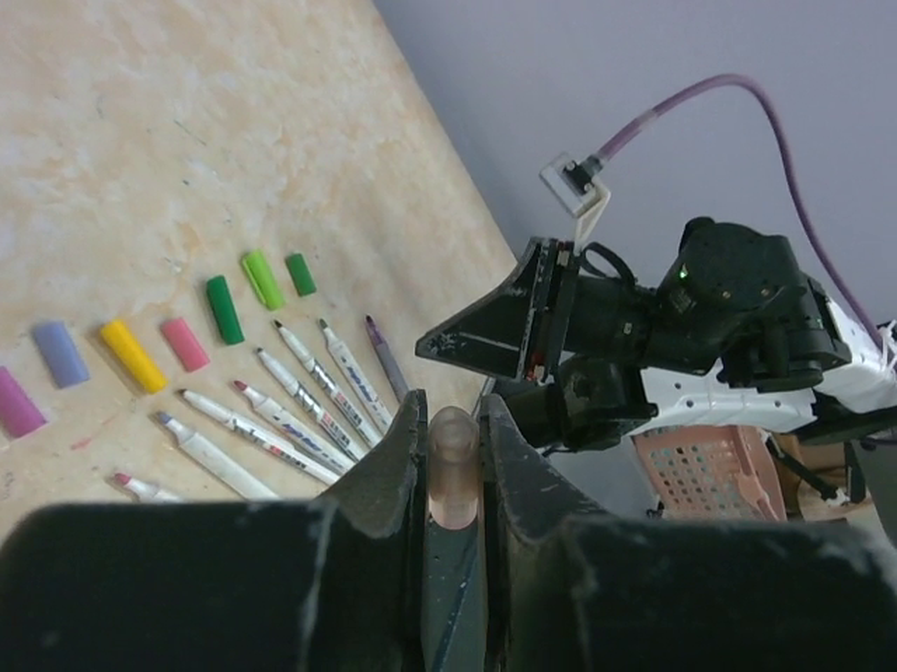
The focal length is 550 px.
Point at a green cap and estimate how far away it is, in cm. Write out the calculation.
Pixel: (257, 266)
Endpoints: (249, 254), (276, 308)
Size in the image = √((276 − 249)² + (308 − 254)²) = 60 px
Actual size ≈ 3.9 cm
Depth = focal length × actual size / size in the image = 550 × 3.9 / 60 = 35.8 cm
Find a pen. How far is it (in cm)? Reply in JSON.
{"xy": [325, 381], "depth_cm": 38.7}
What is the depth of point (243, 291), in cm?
35.8
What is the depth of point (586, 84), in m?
0.663
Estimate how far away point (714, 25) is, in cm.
59.5
